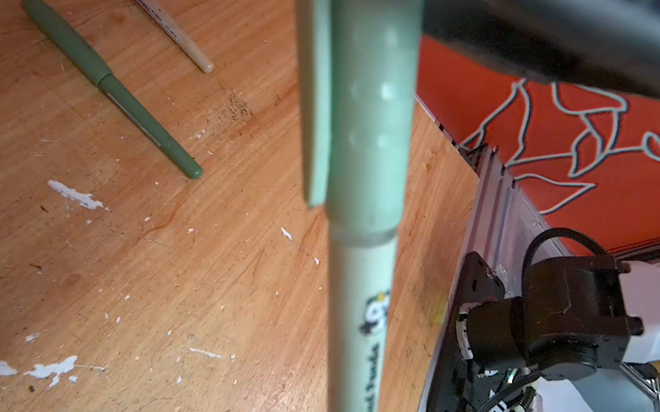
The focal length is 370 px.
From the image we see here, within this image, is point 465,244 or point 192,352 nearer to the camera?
point 192,352

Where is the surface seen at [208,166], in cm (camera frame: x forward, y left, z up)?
(28.4, 8.9, 2.7)

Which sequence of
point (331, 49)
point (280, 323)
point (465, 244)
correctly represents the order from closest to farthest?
1. point (331, 49)
2. point (280, 323)
3. point (465, 244)

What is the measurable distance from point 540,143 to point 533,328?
35.4 cm

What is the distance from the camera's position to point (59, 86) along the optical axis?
24.4cm

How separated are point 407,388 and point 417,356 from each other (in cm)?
3.1

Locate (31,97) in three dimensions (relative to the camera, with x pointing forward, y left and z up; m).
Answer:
(0.232, 0.176, 0.059)

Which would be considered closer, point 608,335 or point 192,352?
point 192,352

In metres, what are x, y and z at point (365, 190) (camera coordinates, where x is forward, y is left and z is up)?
(0.056, -0.005, 0.002)

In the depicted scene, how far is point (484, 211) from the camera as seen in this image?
509 mm

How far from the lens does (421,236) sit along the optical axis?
403 millimetres

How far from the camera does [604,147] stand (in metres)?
0.520

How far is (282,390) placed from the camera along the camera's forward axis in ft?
0.830

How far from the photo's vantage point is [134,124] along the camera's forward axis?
0.263m

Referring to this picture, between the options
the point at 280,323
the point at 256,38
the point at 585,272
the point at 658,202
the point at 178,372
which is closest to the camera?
the point at 178,372

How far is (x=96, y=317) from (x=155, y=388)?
4.9 cm

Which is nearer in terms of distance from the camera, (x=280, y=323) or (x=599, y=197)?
(x=280, y=323)

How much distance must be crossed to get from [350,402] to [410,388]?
0.282 metres

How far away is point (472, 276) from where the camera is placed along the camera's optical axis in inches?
16.80

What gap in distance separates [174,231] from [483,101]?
1.571 ft

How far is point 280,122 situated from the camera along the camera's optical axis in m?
0.342

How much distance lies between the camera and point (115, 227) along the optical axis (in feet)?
0.758

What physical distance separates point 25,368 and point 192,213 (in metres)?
0.118
